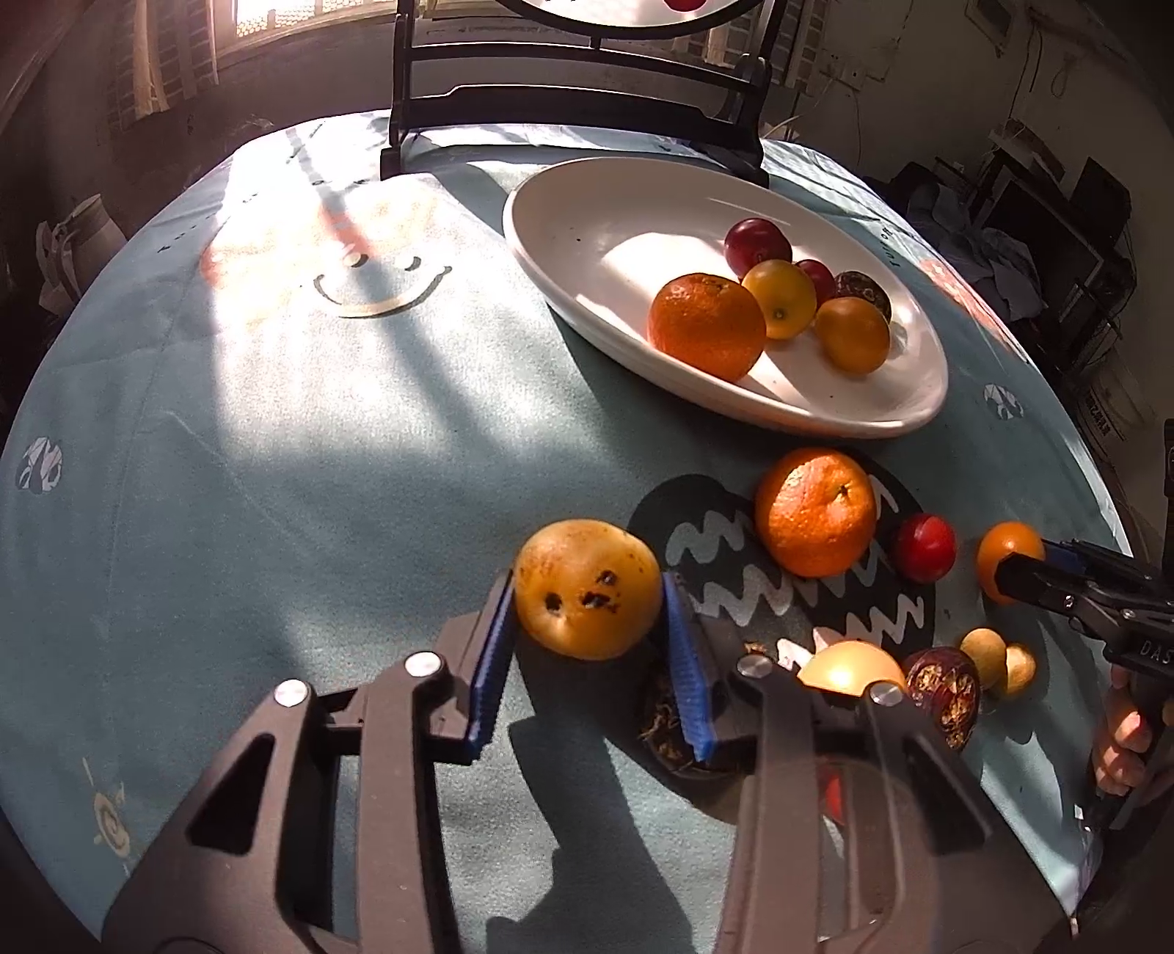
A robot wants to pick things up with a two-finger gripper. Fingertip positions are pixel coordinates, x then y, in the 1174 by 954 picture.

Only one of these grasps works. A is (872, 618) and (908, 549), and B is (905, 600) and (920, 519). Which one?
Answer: B

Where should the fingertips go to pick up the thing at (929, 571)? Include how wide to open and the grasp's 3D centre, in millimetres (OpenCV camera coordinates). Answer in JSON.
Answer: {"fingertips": [[891, 502], [933, 610]], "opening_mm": 51, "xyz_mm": [136, 38, 150]}

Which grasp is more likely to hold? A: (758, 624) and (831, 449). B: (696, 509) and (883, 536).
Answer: B

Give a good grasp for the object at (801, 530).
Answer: [[703, 500], [880, 536]]

